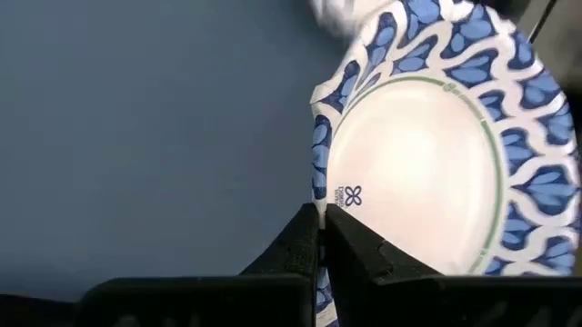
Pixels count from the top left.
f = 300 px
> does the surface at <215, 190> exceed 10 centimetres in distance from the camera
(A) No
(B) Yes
B
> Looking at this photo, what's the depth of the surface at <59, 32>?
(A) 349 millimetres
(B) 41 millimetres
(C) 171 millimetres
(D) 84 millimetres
C
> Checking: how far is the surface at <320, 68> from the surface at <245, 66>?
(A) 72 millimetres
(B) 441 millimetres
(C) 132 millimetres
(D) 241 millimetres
A
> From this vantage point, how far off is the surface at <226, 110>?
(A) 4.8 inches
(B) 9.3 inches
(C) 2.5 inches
B
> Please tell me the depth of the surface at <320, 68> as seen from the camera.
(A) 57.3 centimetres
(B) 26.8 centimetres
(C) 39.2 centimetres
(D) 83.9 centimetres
B
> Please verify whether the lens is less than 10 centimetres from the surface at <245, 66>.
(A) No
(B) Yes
A
